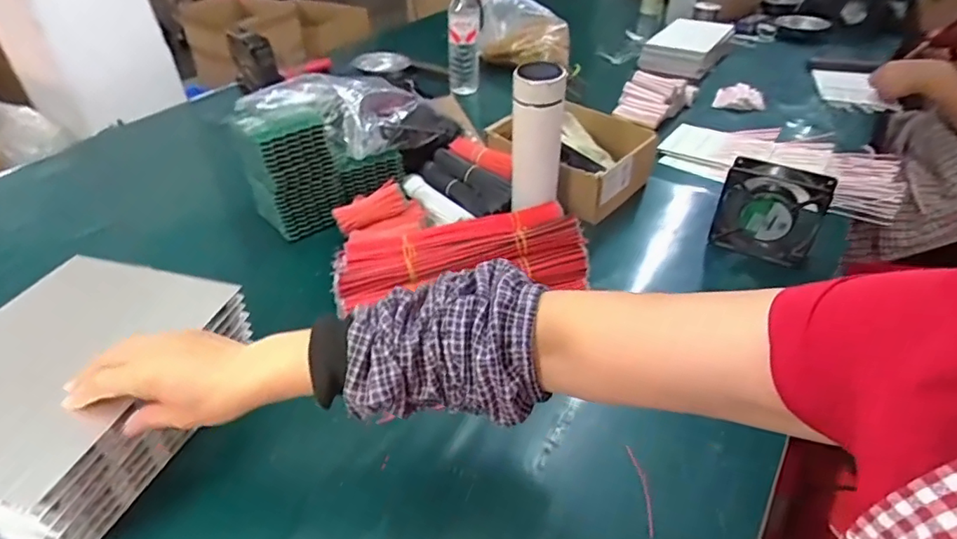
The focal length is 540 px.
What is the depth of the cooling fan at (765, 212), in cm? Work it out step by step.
Edges: (720, 195), (821, 224)
Real size: about 13.6 cm
Size in pixels = sqrt((821 - 720)^2 + (224 - 195)^2) = 105 px
Distance = focal length * real size / size in pixels = 540 * 13.6 / 105 = 69.9 cm
